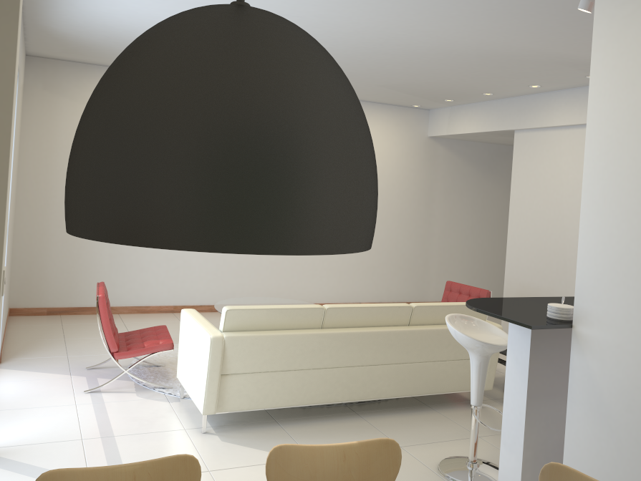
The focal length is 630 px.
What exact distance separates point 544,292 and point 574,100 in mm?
2349

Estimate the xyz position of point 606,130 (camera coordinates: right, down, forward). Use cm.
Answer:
(139, -54, 305)

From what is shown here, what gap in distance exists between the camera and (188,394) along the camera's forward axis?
196 inches

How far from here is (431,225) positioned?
33.6 ft

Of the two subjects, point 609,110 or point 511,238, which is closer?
point 609,110

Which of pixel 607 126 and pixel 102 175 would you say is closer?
pixel 102 175

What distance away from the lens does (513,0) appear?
13.9 feet

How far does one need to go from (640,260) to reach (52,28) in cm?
563

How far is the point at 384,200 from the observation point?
9.85 meters

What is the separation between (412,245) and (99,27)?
5.93 metres

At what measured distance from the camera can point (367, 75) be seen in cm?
742

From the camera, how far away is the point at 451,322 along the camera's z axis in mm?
4329

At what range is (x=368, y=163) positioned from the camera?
3.72 ft

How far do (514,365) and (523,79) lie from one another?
4203 mm

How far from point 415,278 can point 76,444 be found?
6708 mm

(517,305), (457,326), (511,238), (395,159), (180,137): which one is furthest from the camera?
(395,159)

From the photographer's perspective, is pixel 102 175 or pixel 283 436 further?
pixel 283 436

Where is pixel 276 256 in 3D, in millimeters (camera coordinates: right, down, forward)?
(-630, 227, 9210)

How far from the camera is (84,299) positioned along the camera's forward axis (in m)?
8.20

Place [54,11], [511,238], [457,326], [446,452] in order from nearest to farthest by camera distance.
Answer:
[457,326] < [446,452] < [54,11] < [511,238]

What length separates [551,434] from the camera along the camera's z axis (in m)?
3.85

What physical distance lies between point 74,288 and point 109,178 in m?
7.69

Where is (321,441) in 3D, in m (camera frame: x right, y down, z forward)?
(0.01, 1.44, 4.68)
